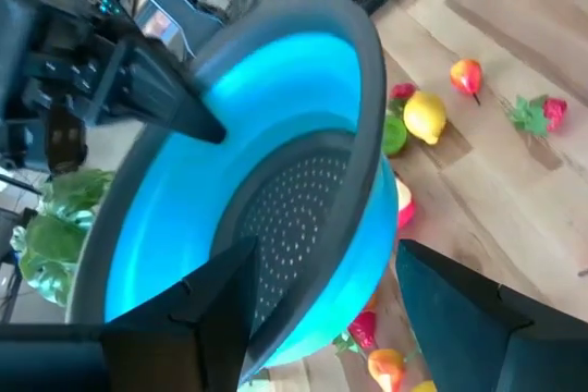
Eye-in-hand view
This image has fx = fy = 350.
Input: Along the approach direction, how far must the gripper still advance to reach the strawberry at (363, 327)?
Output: 0.170 metres from the fingertips.
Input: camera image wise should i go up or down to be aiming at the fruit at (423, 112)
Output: Shift up.
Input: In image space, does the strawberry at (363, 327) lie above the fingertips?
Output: No.
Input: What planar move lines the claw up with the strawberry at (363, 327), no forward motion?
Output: Correction is 0.051 metres to the right and 0.168 metres down.
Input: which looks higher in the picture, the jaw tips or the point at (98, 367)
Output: In the picture, the jaw tips appear higher than the point at (98, 367).
